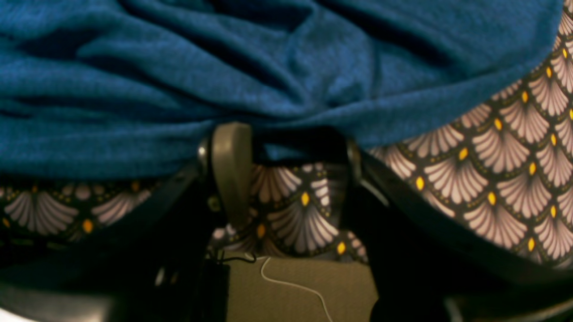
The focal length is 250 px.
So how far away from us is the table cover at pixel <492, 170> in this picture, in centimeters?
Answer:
Looks like 12.1 centimeters.
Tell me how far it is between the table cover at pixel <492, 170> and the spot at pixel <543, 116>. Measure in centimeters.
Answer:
The distance is about 4.4 centimeters.
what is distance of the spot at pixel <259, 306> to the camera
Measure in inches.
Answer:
Roughly 31.5 inches from the viewpoint.
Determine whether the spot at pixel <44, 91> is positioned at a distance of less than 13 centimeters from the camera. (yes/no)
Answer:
Yes
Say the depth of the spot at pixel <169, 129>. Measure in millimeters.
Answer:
Depth: 94 millimeters.
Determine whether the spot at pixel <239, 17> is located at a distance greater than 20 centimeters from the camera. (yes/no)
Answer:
No
